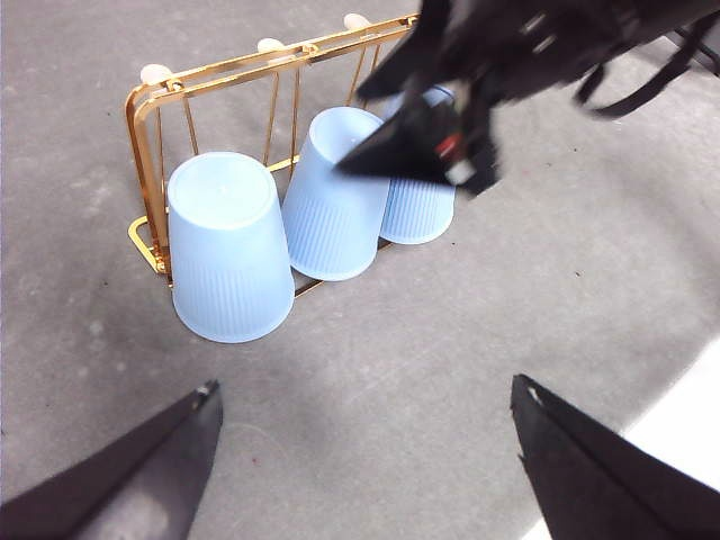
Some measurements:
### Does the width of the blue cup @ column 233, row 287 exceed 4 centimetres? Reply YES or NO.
YES.

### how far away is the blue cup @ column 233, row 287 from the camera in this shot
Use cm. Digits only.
31

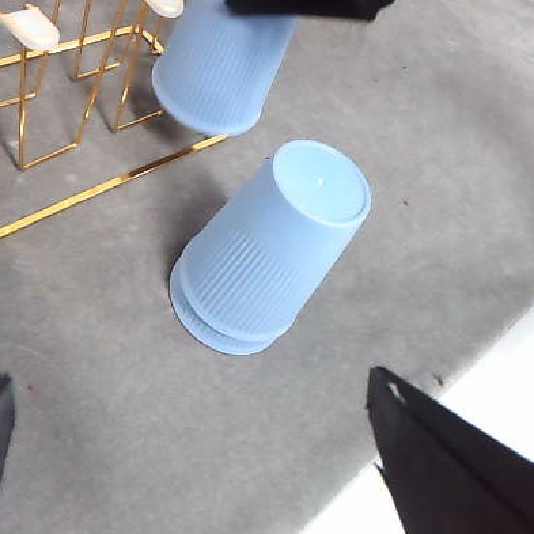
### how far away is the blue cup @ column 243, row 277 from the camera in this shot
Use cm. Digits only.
34

